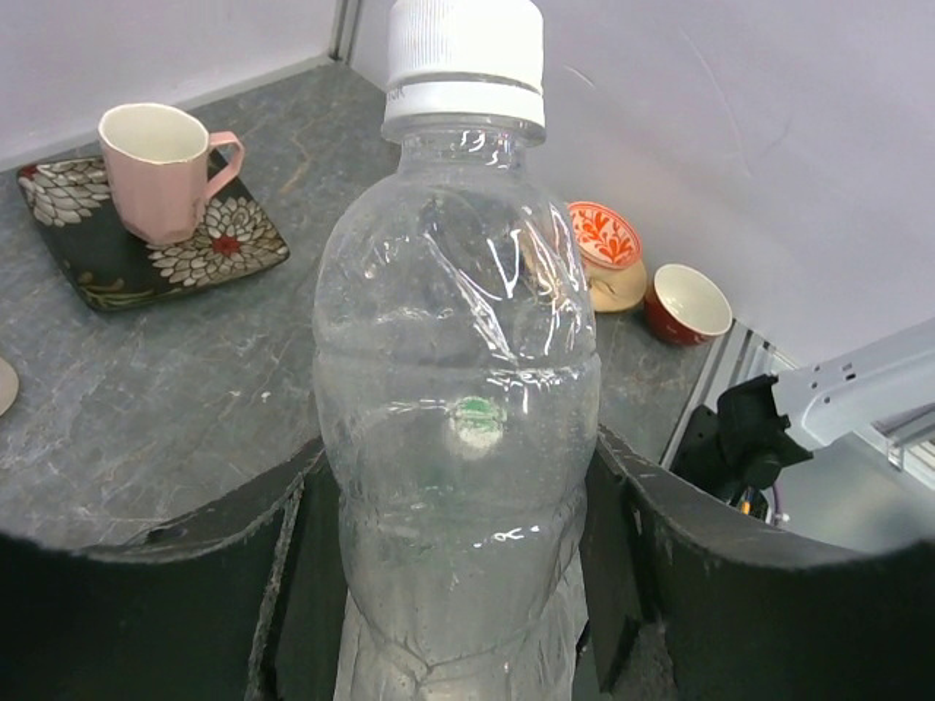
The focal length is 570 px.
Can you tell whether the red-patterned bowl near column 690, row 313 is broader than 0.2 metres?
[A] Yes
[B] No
[B] No
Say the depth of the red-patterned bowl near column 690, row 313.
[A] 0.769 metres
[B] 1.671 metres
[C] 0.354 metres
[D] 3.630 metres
[A] 0.769 metres
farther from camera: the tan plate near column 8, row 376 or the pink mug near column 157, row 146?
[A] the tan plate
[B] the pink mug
[B] the pink mug
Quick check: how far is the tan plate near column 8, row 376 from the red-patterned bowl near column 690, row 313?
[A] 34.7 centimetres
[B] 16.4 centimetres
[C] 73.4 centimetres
[C] 73.4 centimetres
